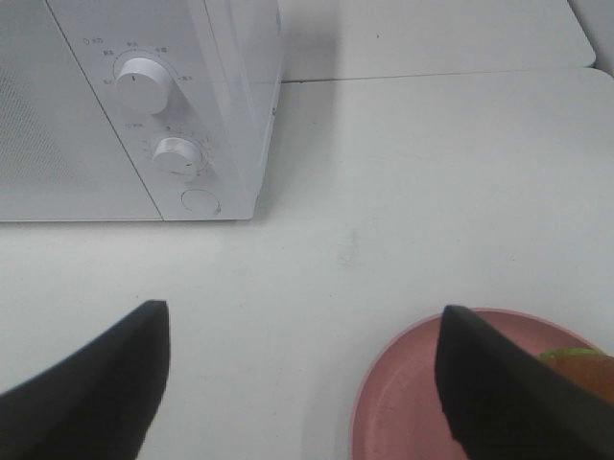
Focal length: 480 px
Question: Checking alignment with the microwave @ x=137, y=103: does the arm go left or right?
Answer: Left

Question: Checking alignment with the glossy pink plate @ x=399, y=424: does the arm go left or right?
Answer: Right

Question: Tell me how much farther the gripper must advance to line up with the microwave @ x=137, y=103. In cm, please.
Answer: 25.4 cm

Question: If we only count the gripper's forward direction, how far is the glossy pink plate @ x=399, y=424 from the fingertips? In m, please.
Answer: 0.170 m

